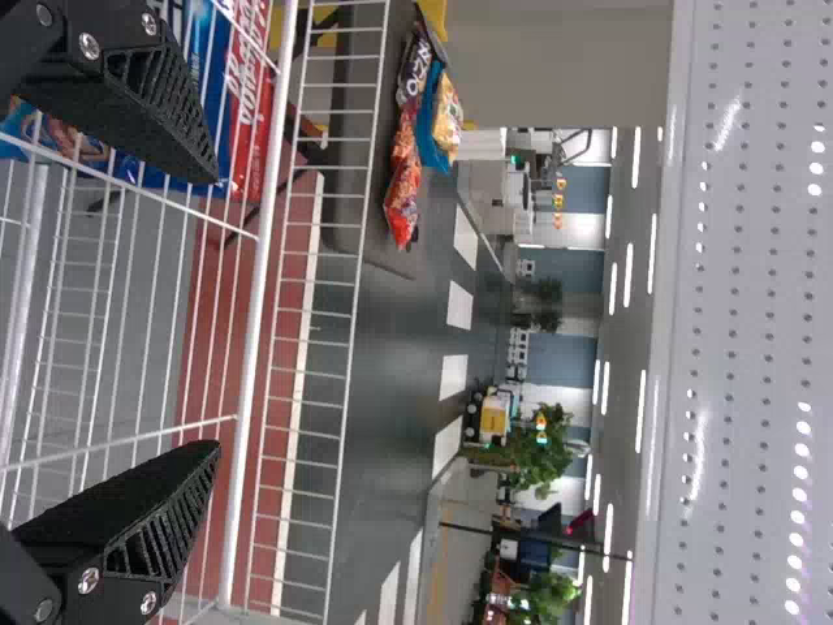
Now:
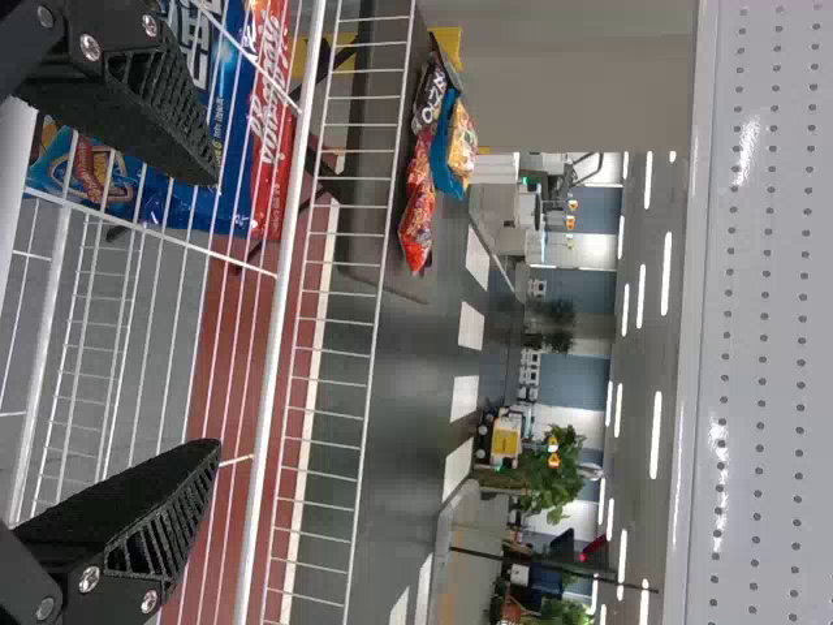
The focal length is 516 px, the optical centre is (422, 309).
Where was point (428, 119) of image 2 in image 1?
[413, 91]
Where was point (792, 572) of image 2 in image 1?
[756, 514]
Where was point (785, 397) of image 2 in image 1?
[754, 348]
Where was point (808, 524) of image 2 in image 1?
[773, 468]
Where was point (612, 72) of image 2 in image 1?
[598, 44]
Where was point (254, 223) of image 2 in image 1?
[233, 184]
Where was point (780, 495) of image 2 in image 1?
[747, 442]
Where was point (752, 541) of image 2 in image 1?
[721, 486]
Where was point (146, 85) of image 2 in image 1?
on the gripper
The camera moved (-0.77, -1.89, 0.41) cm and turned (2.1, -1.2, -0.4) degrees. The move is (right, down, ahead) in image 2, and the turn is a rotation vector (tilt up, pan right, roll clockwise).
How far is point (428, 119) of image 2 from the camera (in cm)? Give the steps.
In image 1: (413, 91)
Lens distortion: small
Without the rotation = (413, 91) rotated by (-2.1, 1.2, 0.4) degrees = (425, 113)
Disparity in y = 113 - 119 = -6 px, too small to triangulate
Depth ~ 138.4 cm
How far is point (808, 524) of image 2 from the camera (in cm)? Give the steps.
In image 1: (773, 468)
Lens distortion: small
Without the rotation = (773, 468) rotated by (-2.1, 1.2, 0.4) degrees = (792, 494)
Disparity in y = 494 - 524 = -30 px
Pixels from centre = 494 - 309 = 185 px
Depth = (focal length * move down - pixels from centre * move ahead) / disparity = (516 * (-1.89) - 185 * 0.41) / (-30) = (-975.24 - 75.85) / (-30) = -1051.09 / (-30) = 35.0 cm
